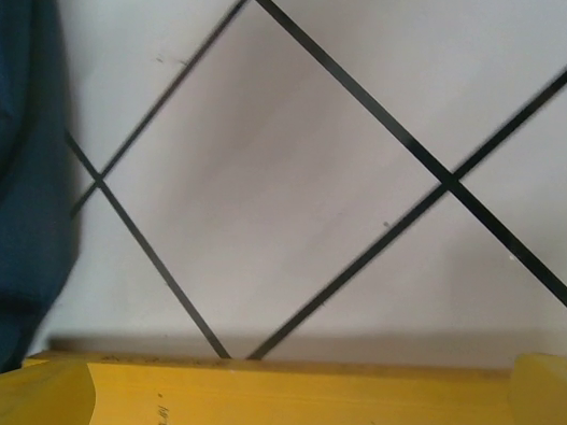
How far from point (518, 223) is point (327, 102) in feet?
0.232

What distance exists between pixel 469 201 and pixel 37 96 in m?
0.166

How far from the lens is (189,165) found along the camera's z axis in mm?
166

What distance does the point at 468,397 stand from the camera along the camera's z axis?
11.4 centimetres

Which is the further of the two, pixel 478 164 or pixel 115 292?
pixel 115 292

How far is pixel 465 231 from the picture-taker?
4.99 inches

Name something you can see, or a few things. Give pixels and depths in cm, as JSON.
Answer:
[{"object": "yellow book", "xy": [301, 422], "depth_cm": 13.1}]

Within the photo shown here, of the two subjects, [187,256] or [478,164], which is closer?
[478,164]

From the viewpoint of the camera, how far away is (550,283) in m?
0.118

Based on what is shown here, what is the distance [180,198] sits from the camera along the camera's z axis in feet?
0.549

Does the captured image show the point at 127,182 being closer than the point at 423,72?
No

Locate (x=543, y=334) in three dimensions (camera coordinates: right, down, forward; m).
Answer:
(0.074, 0.034, 0.118)

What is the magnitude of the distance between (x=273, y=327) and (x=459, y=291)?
0.064 m

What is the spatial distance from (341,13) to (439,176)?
0.213 ft

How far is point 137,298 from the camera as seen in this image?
0.569 feet

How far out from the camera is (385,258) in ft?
0.446

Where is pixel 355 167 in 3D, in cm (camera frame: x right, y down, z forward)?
(2.4, -1.5, 14.1)

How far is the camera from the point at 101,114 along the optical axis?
0.184 meters
